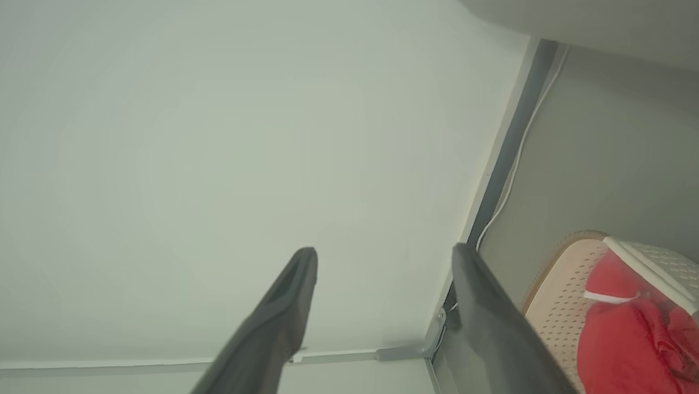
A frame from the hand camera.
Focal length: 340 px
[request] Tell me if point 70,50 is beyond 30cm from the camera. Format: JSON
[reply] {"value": true}
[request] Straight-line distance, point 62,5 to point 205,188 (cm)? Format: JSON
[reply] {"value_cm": 36.2}
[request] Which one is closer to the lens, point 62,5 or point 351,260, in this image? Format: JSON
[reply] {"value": "point 62,5"}
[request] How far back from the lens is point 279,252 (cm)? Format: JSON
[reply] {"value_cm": 84.2}
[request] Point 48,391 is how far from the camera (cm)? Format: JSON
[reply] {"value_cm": 87.9}
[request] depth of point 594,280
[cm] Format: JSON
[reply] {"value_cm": 42.1}
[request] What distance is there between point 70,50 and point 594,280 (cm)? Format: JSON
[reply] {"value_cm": 88.1}
